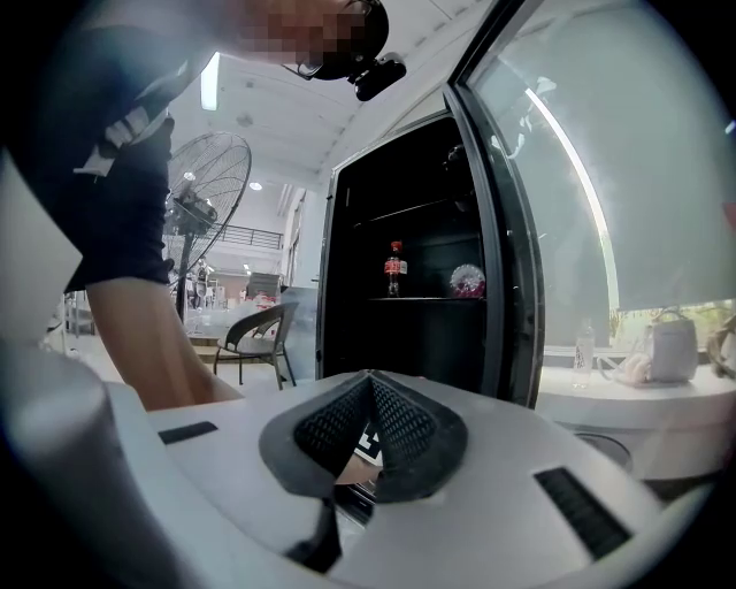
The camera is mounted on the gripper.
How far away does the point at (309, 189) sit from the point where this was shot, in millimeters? Roughly 2909 mm.
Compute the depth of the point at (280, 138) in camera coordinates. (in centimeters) Roughly 193.5 cm.
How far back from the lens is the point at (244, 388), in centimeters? Roughly 103.2 cm.
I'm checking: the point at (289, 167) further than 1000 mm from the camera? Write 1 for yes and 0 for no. 1
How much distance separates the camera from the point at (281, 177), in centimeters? Roughly 247.9 cm.
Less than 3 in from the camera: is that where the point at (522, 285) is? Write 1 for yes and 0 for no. 0
